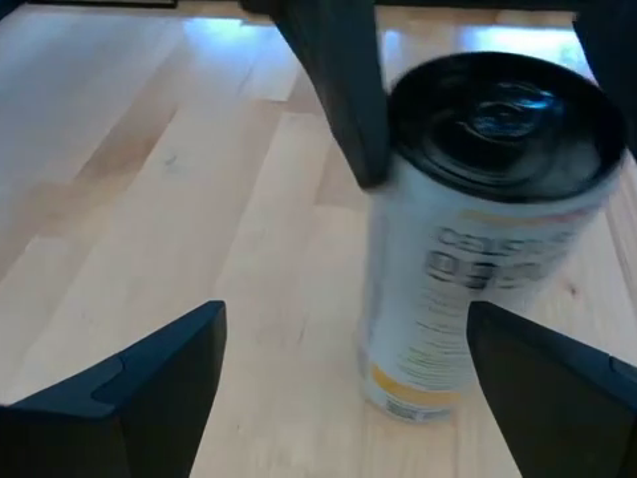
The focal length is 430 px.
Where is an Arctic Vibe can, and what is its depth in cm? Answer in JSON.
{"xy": [508, 145], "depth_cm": 9.5}
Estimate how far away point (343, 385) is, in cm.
21.7
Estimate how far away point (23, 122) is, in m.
0.374
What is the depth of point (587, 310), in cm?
23.4
